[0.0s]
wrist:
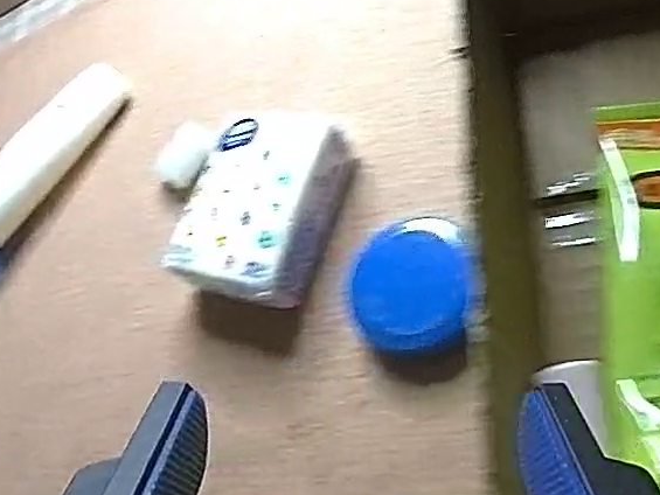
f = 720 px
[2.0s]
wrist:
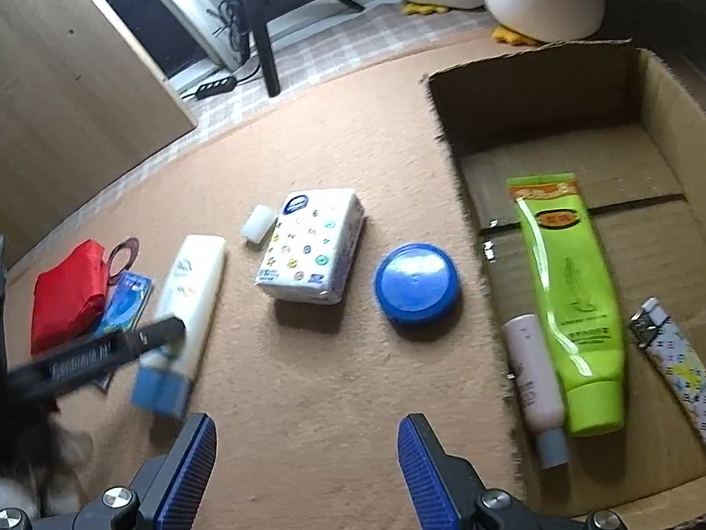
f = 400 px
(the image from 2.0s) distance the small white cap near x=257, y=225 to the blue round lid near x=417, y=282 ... 13.8 centimetres
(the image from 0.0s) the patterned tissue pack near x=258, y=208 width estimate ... 5.8 centimetres
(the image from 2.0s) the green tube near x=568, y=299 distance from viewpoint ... 16.3 centimetres
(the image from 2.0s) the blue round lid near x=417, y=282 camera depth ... 21.6 centimetres
